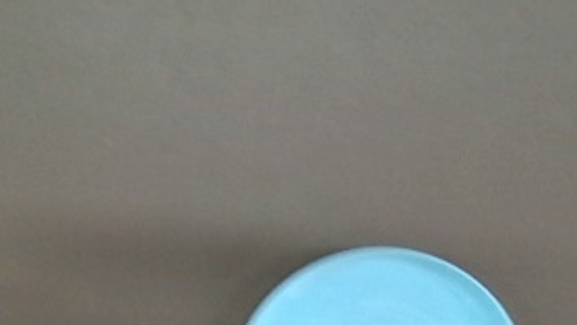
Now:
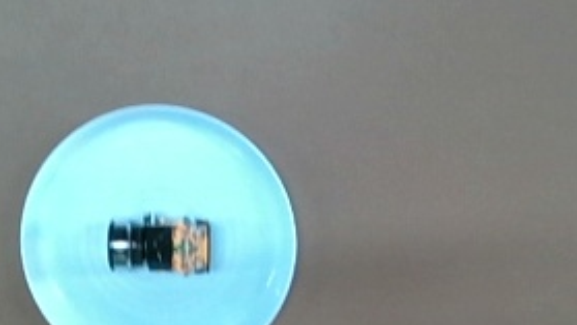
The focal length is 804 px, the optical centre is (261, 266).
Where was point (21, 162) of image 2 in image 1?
[246, 279]
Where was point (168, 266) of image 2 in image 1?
out of view
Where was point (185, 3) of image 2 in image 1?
[454, 144]
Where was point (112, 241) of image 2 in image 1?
out of view
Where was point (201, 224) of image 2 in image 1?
out of view
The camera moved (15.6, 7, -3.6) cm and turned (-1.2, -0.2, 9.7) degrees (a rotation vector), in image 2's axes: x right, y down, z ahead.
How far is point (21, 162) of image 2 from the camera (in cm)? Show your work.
Match in image 1: (246, 279)
Lens distortion: small
Corrected for the turn = (246, 279) rotated by (1.2, 0.2, -9.7) degrees = (250, 264)
Disparity in x = 250 − 21 = 229 px
Pixels from centre = 250 − 261 = -11 px
Depth = (focal length × move right − pixels from centre × move ahead) ÷ disparity = (804 × 15.6 − (-11) × (-3.6)) ÷ 229 = (12542.4 − 39.6) ÷ 229 = 12502.8 ÷ 229 = 54.6 cm
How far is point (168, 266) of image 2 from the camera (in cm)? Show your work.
Match in image 1: out of view, so can't triangulate
Depth by eye ≈ 53.2 cm
